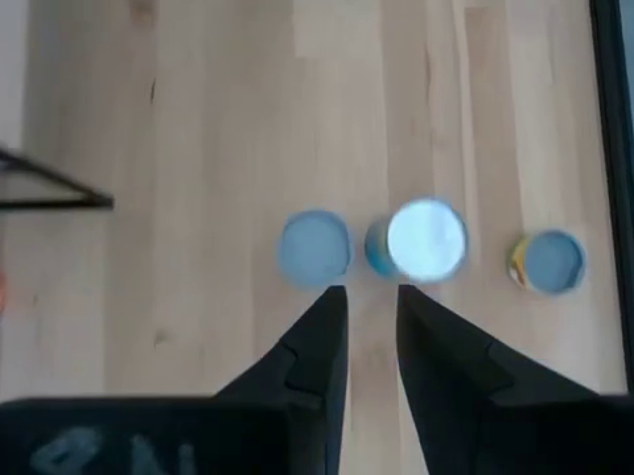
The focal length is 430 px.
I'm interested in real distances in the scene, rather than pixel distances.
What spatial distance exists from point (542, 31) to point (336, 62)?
23.8 centimetres

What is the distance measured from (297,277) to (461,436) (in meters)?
0.281

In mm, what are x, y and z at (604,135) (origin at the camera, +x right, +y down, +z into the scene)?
(317, -113, 457)

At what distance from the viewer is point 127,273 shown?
41.6 cm

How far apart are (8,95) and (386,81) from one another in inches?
13.17

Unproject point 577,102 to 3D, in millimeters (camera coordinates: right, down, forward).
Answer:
(290, -151, 460)

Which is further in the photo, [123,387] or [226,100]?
[226,100]

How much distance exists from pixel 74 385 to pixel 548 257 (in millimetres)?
473

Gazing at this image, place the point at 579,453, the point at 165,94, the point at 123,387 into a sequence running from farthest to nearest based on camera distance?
the point at 165,94 > the point at 123,387 > the point at 579,453

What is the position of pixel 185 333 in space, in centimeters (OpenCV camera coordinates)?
(-12.8, 9.3, 41.4)

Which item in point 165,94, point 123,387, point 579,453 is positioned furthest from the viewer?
point 165,94

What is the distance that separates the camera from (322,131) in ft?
1.446

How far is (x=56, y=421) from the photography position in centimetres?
3.3

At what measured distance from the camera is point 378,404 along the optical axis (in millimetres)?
417

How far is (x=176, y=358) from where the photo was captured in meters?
0.411

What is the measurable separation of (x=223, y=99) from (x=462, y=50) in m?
0.265

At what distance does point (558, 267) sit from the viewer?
1.341ft

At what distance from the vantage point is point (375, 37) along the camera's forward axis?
454 millimetres

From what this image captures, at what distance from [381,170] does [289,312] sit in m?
0.172

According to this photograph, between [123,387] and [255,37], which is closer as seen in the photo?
[123,387]

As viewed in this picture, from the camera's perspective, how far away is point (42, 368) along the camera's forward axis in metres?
0.403

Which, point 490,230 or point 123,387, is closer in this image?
point 123,387

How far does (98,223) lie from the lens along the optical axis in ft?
1.375
